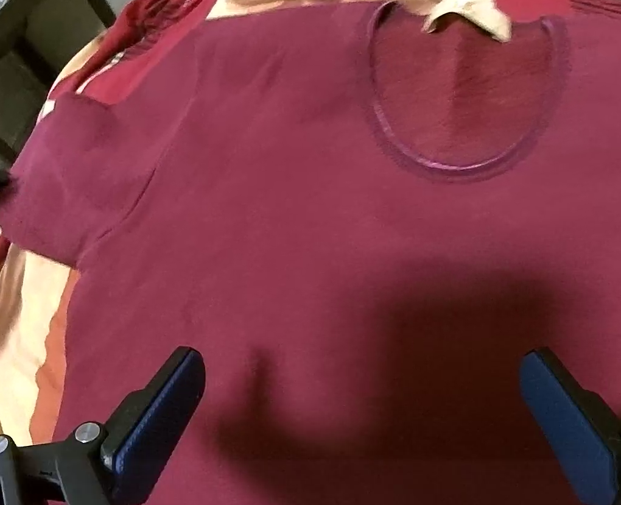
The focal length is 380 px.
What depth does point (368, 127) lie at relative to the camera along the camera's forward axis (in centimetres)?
16.9

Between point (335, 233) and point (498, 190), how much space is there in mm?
71

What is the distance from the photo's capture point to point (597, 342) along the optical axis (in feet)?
0.339

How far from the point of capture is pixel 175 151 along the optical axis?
0.205 m

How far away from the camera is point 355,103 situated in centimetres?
17.1

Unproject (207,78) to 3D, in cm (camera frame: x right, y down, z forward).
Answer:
(-6.4, -10.2, 20.2)

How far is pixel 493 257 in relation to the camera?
0.131m

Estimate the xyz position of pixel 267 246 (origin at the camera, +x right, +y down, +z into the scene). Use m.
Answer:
(-0.019, -0.003, 0.170)

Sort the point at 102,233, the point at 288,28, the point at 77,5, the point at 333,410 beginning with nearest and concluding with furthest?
the point at 333,410 → the point at 288,28 → the point at 102,233 → the point at 77,5

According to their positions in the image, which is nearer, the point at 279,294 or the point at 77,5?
the point at 279,294

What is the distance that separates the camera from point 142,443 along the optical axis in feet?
0.244

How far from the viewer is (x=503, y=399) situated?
0.112 meters

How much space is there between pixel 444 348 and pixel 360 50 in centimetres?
14.4

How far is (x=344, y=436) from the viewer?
0.129 m

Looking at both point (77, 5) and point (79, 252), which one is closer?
point (79, 252)

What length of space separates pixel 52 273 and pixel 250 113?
186mm

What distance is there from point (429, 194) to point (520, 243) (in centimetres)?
4.3

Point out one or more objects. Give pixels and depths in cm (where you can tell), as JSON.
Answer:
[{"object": "maroon short-sleeved shirt", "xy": [355, 238], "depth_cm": 15.7}, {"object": "dark wooden table", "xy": [19, 25]}]
